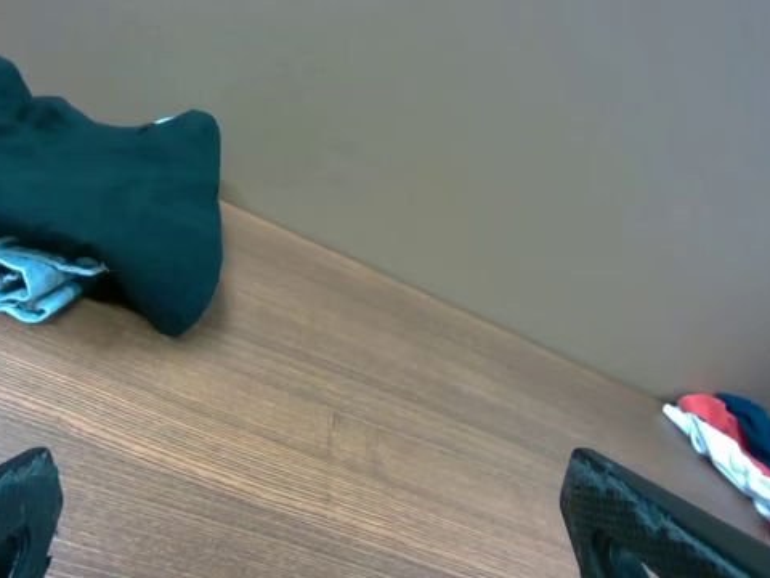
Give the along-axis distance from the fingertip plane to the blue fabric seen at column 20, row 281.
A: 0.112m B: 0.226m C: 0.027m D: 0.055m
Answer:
B
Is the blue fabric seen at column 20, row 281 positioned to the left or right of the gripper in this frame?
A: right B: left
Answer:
B
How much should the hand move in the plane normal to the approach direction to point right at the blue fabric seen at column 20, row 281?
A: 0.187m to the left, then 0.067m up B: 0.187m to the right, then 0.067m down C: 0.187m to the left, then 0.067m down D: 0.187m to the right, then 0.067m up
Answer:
C
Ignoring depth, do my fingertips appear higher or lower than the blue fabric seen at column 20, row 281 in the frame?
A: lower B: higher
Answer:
A
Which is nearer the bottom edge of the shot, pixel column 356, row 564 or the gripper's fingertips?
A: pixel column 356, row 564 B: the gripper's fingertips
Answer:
A
